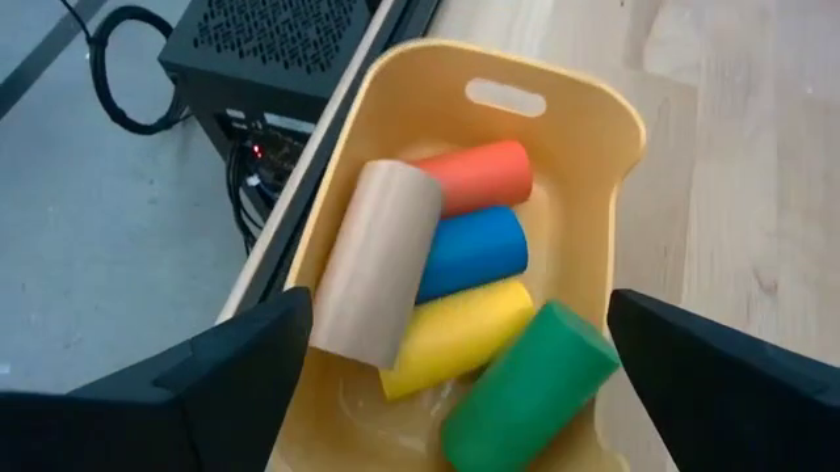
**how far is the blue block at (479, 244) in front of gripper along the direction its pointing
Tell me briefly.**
Roughly 0.048m.

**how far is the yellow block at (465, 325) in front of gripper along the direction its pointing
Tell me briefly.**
Roughly 0.027m.

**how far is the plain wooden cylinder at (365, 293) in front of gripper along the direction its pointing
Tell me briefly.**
Roughly 0.007m.

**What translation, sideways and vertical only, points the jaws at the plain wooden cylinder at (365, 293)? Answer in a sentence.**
That's 0.026m to the left and 0.003m up.

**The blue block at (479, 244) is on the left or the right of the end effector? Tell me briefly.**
Right.

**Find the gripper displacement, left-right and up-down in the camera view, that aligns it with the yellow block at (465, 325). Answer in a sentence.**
Jog 0.004m to the right and 0.020m down.

